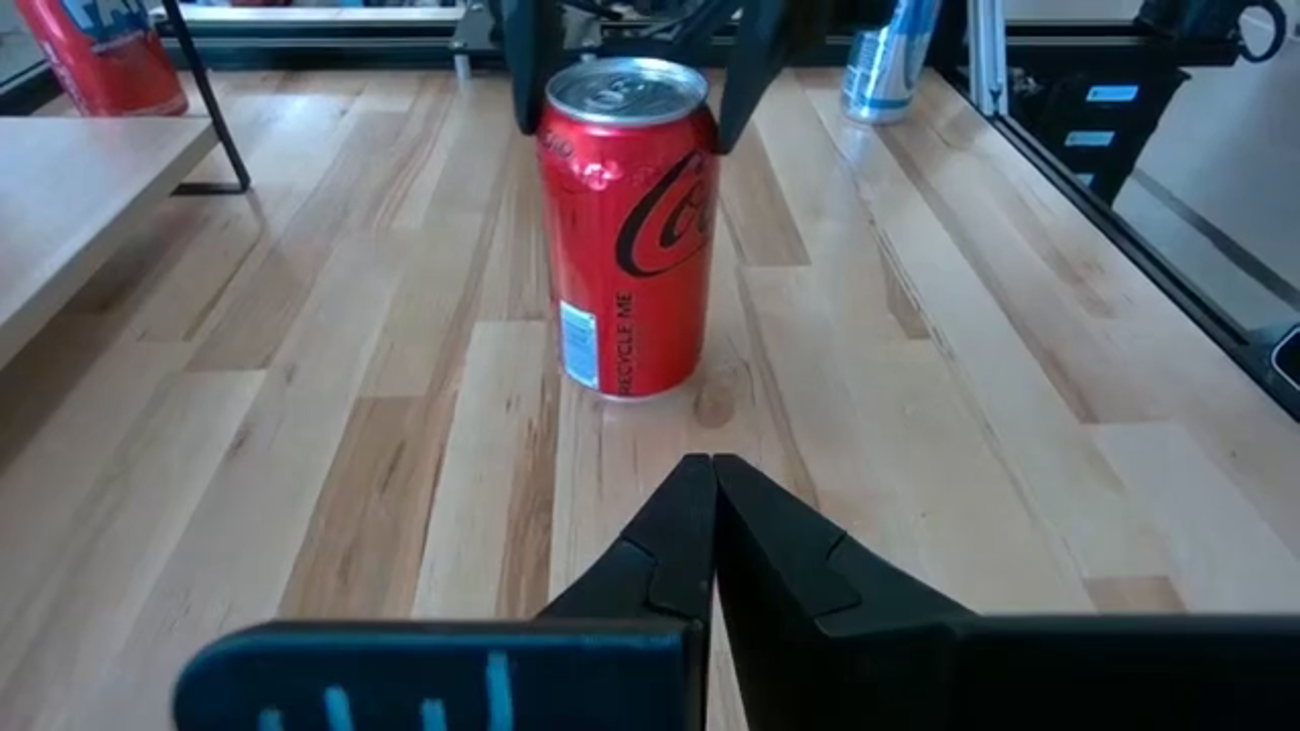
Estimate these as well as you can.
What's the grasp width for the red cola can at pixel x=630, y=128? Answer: ~59 mm
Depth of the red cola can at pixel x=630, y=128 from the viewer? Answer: ~205 mm
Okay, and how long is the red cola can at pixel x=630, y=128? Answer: ~128 mm
